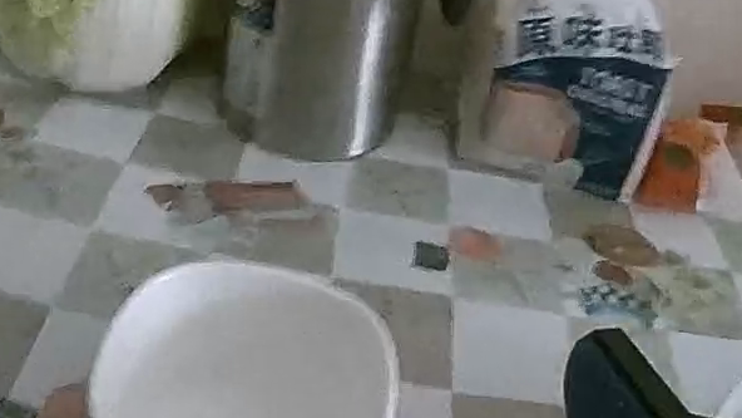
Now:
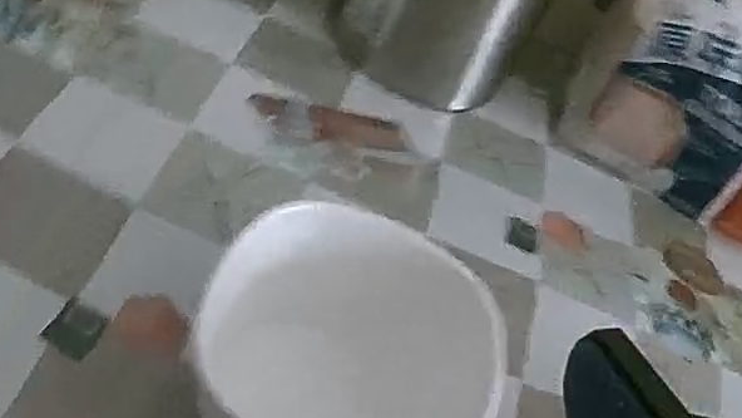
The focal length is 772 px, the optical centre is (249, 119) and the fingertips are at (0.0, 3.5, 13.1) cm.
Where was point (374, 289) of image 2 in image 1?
[254, 330]
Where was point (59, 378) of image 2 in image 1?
out of view
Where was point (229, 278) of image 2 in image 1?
[117, 348]
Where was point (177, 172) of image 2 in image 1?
[85, 269]
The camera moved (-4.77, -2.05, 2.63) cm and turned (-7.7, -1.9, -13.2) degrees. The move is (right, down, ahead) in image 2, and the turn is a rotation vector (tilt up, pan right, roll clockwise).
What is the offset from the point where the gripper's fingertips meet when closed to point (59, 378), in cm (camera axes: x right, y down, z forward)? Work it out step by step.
Match in image 1: out of view, so can't triangulate
Estimated depth ≈ 28.3 cm
Right of the camera ≈ -7.4 cm
Down from the camera ≈ 10.1 cm
Offset = (right, down, depth) - fingertips = (-7.4, 10.1, 28.3) - (0.0, 3.5, 13.1) = (-7.4, 6.6, 15.2) cm
Would closing now pinch that exact spot? no
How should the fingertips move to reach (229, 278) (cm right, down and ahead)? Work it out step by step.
Match in image 1: (117, 348)
Lens distortion: small
Without the rotation = (117, 348) rotated by (7.7, 1.9, 13.2) degrees = (111, 207)
Shift in x = 111 - 229 = -118 px
Pixels from centre = 111 - 249 = -138 px
Depth = (focal length * move right - pixels from centre * move ahead) / shift = (772 * (-4.77) - (-138) * 2.63) / (-118) = (-3682.44 - (-362.94)) / (-118) = -3319.5 / (-118) = 28.1 cm
Right of the camera = (x - centre x) * depth / focal length = (229 - 249) * 28.1 / 772 = -0.7 cm
Down from the camera = (y - centre y) * depth / focal length = (278 - 119) * 28.1 / 772 = 5.8 cm
Offset = (right, down, depth) - fingertips = (-0.7, 5.8, 28.1) - (0.0, 3.5, 13.1) = (-0.7, 2.3, 15.0) cm
Would closing now pinch that exact spot? no
